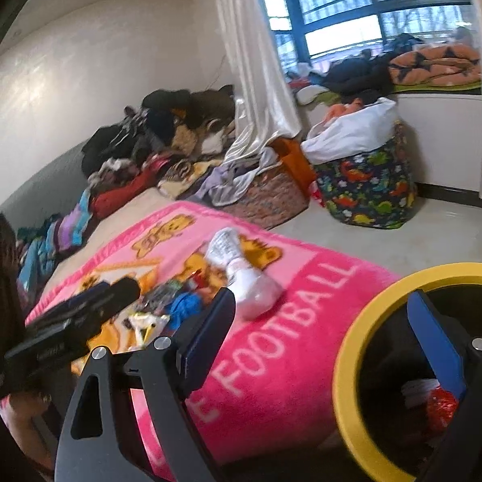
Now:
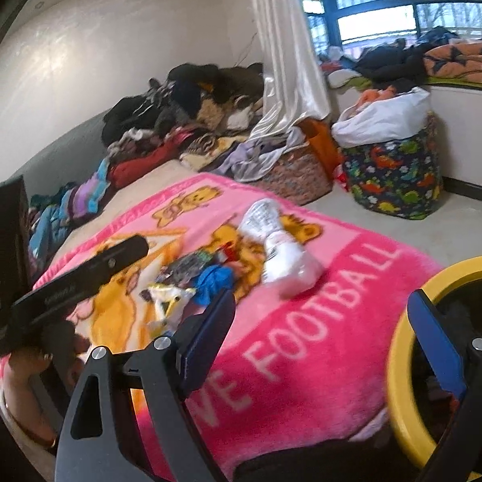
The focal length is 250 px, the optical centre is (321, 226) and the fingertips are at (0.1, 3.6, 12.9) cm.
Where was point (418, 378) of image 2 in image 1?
[367, 391]
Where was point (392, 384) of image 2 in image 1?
[336, 399]
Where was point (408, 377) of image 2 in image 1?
[354, 391]
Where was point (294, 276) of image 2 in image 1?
[251, 300]
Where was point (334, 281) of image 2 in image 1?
[291, 301]
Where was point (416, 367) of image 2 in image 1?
[366, 381]
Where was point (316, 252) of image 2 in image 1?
[276, 274]
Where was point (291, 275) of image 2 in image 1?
[248, 299]
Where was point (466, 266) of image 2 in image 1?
[424, 275]
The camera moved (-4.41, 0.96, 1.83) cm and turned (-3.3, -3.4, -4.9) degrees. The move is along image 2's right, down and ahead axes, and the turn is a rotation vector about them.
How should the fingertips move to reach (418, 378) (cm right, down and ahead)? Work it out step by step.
In image 1: (367, 391)
Lens distortion: too large to triangulate
Estimated depth ≈ 18.4 cm
Right of the camera ≈ 8.8 cm
Down from the camera ≈ 13.9 cm
Offset = (right, down, depth) − fingertips = (8.8, 13.9, 18.4) − (0.1, 3.6, 12.9) = (8.7, 10.3, 5.5) cm
Between the fingers? no
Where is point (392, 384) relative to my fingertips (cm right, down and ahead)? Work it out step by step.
In image 1: (336, 399)
Lens distortion: too large to triangulate
Estimated depth ≈ 16.0 cm
Right of the camera ≈ 5.5 cm
Down from the camera ≈ 12.4 cm
Offset = (right, down, depth) − fingertips = (5.5, 12.4, 16.0) − (0.1, 3.6, 12.9) = (5.4, 8.8, 3.1) cm
Between the fingers? no
